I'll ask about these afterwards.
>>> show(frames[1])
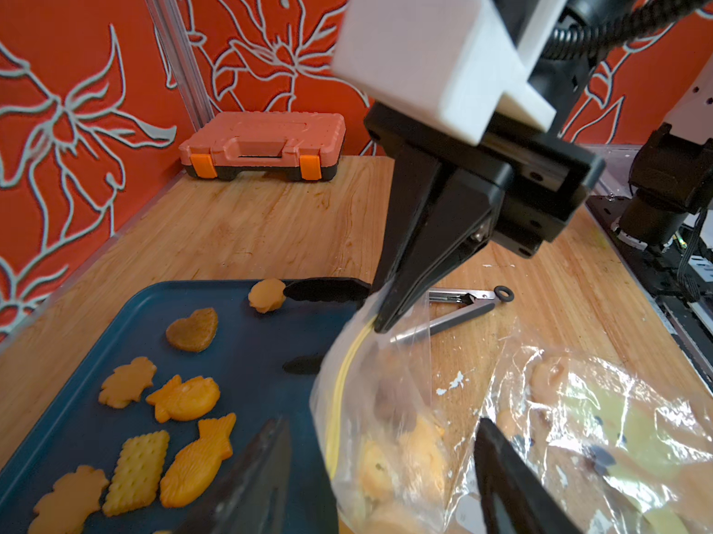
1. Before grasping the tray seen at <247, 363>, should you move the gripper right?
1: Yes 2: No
2: No
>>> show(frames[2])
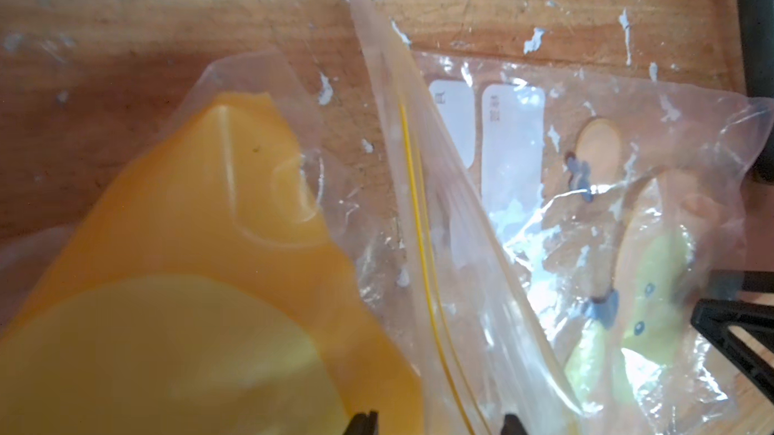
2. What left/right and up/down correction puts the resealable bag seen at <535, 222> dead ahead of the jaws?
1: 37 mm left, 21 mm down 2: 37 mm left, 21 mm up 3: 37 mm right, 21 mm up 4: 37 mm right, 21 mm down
3: 37 mm right, 21 mm up
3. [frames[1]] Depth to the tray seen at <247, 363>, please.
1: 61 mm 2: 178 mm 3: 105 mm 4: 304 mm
4: 304 mm
